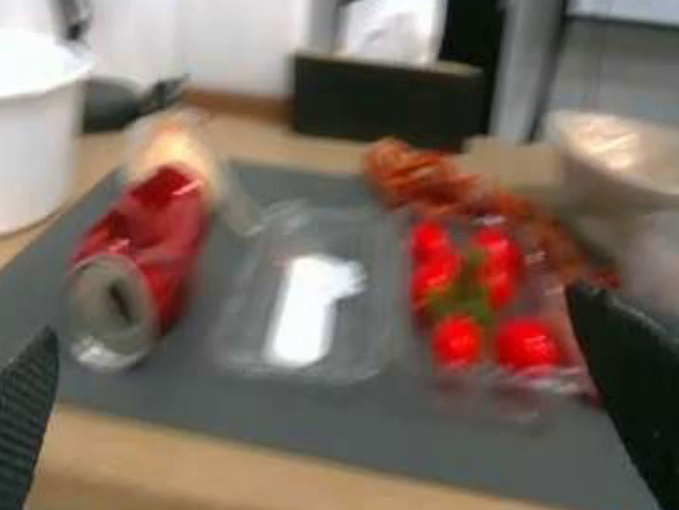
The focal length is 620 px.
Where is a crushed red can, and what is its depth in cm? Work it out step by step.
Position in the image: (133, 260)
Endpoints: (102, 369), (162, 166)
Span in the image = √((162 − 102)² + (369 − 166)²) = 212 px
Physical span ≈ 12.7 cm
Depth = focal length × physical span ÷ span in the image = 620 × 12.7 ÷ 212 = 37.1 cm
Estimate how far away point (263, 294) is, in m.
0.430
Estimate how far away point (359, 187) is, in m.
0.640
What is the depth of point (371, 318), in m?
0.392
